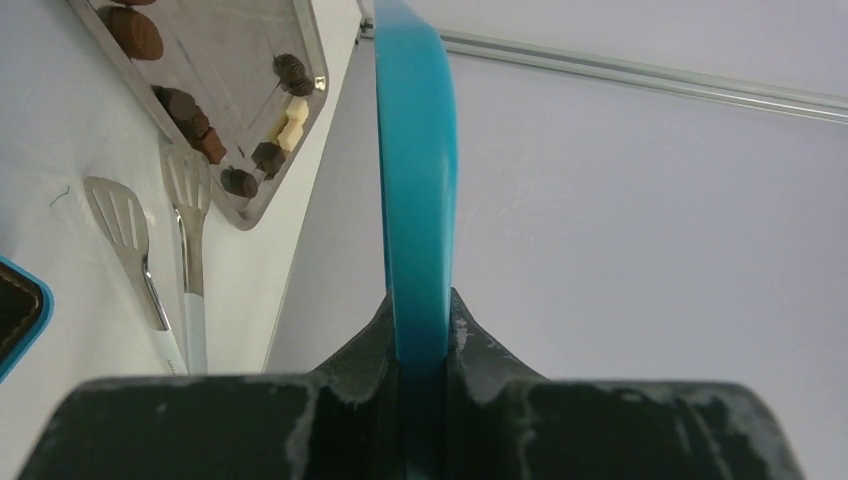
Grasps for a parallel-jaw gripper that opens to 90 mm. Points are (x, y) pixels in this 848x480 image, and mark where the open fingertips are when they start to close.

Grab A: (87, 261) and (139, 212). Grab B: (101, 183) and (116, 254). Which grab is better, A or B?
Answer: A

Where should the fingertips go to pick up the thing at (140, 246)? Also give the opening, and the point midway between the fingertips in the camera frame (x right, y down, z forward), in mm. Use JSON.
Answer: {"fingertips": [[94, 261], [121, 172]], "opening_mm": 65, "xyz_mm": [-228, -17, 302]}

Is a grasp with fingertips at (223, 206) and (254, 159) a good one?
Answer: Yes

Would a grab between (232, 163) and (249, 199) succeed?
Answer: Yes

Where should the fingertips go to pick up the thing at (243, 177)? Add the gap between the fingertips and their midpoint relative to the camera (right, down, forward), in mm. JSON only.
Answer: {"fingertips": [[230, 199], [250, 168]], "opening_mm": 44, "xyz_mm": [-204, -62, 460]}

